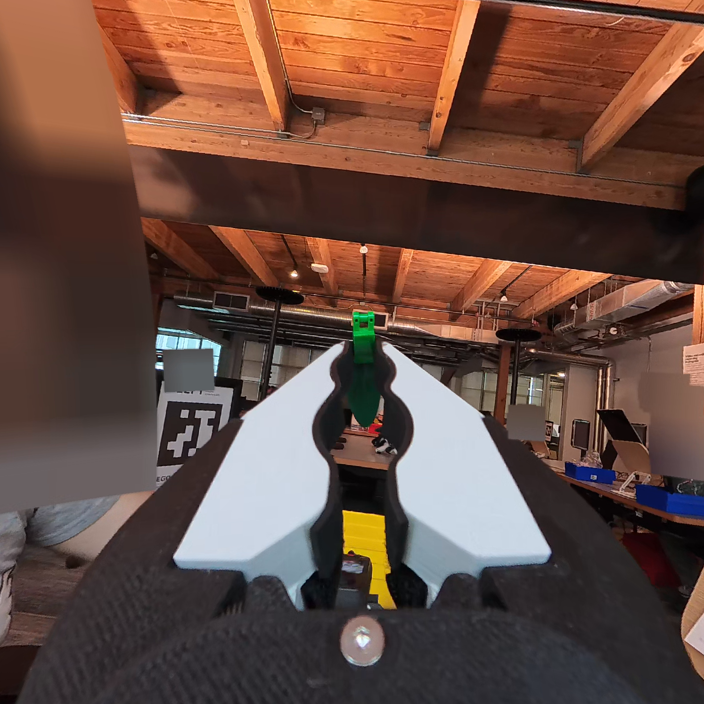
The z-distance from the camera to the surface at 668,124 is 2.9 m.
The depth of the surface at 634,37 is 2.4 m.
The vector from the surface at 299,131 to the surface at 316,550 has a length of 3.8 m.
